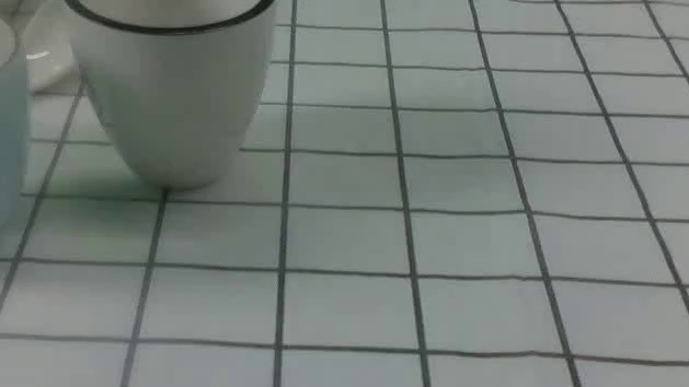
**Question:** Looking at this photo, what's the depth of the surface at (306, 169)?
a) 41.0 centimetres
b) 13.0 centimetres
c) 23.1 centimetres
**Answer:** a) 41.0 centimetres

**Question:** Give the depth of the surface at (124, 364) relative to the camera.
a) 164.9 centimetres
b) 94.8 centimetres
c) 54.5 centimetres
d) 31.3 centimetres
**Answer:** d) 31.3 centimetres

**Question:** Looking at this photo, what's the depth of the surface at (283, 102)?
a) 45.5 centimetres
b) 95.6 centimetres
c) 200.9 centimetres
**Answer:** a) 45.5 centimetres

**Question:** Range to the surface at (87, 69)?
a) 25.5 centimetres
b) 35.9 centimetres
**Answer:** b) 35.9 centimetres

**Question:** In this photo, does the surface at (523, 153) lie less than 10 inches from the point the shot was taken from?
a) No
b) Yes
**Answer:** a) No

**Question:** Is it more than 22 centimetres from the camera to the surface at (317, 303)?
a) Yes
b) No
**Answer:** a) Yes

